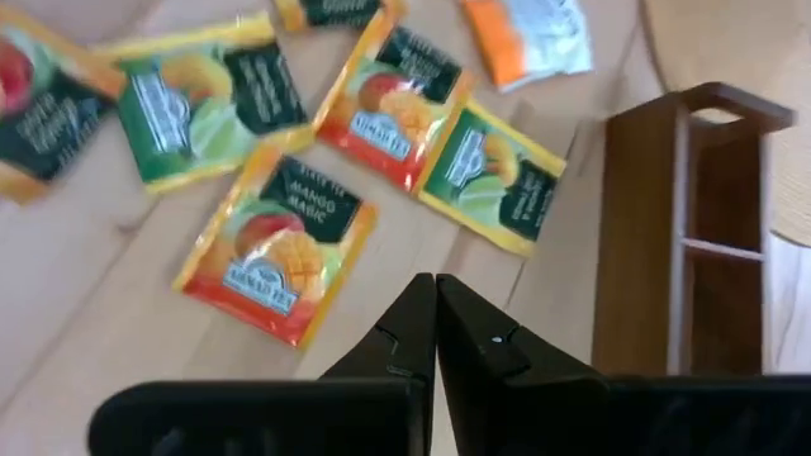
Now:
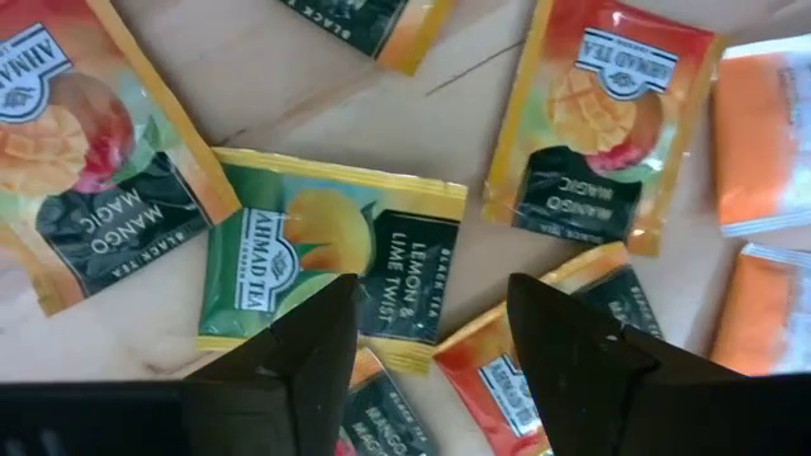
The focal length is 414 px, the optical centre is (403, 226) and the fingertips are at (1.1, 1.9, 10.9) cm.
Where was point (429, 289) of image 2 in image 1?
[282, 86]
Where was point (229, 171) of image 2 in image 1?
[108, 58]
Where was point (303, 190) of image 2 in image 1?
[165, 56]
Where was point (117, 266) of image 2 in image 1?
[60, 154]
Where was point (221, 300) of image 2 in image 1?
[147, 150]
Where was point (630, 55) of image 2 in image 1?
out of view
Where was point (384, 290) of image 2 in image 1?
[254, 97]
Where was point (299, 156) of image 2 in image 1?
[153, 35]
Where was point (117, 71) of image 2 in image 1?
out of view
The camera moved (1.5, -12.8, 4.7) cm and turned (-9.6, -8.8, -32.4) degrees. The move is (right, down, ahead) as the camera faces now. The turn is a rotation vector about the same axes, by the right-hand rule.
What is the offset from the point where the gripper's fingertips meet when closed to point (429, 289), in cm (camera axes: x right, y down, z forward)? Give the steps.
Same point in image 1: (282, 86)
Lens distortion: small
With the camera's turn undone = (282, 86) rotated by (9.6, 8.8, 32.4) degrees = (457, -20)
Parallax in y = -20 − 289 = -309 px
Pixels from centre = -20 − 226 = -246 px
Depth = (focal length × move down − pixels from centre × move ahead) ÷ parallax = (414 × (-12.8) − (-246) × 4.7) ÷ (-309) = (-5299.2 − (-1156.2)) ÷ (-309) = -4143 ÷ (-309) = 13.4 cm
Right of the camera = (x − centre x) × depth ÷ focal length = (429 − 403) × 13.4 ÷ 414 = 0.8 cm
Down from the camera = (y − centre y) × depth ÷ focal length = (289 − 226) × 13.4 ÷ 414 = 2.0 cm
Offset = (right, down, depth) − fingertips = (0.8, 2.0, 13.4) − (1.1, 1.9, 10.9) = (-0.3, 0.1, 2.5) cm
Between the fingers? no
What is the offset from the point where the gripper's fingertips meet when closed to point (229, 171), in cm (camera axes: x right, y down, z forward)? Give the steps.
Same point in image 1: (108, 58)
Lens distortion: small
With the camera's turn undone = (108, 58) rotated by (9.6, 8.8, 32.4) degrees = (320, -135)
Parallax in y = -135 − 171 = -306 px
Pixels from centre = -135 − 226 = -361 px
Depth = (focal length × move down − pixels from centre × move ahead) ÷ parallax = (414 × (-12.8) − (-361) × 4.7) ÷ (-306) = (-5299.2 − (-1696.7)) ÷ (-306) = -3602.5 ÷ (-306) = 11.8 cm
Right of the camera = (x − centre x) × depth ÷ focal length = (229 − 403) × 11.8 ÷ 414 = -5.0 cm
Down from the camera = (y − centre y) × depth ÷ focal length = (171 − 226) × 11.8 ÷ 414 = -1.6 cm
Offset = (right, down, depth) − fingertips = (-5.0, -1.6, 11.8) − (1.1, 1.9, 10.9) = (-6.1, -3.5, 0.9) cm
Between the fingers? no
